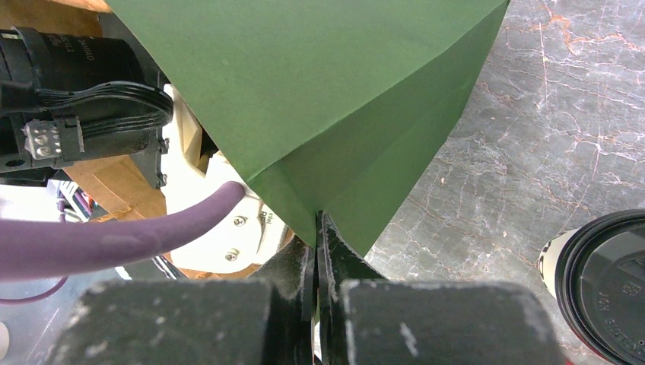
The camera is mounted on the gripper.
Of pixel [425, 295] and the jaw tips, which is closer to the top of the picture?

the jaw tips

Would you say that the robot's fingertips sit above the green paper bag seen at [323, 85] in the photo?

no

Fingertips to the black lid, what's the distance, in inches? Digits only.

6.3

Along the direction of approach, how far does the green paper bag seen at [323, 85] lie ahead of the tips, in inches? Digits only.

1.0

